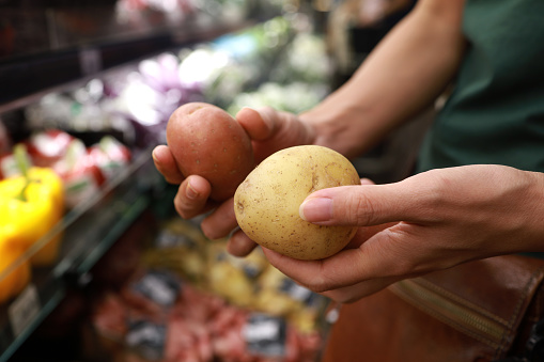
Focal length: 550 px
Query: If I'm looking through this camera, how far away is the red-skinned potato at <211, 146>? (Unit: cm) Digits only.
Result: 38.1
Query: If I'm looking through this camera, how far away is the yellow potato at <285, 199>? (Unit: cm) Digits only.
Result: 32.6
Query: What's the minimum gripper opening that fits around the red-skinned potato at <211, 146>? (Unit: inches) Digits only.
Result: 2.7
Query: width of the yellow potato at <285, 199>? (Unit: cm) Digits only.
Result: 7.0
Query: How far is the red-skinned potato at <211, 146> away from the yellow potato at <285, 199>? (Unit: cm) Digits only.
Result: 8.2
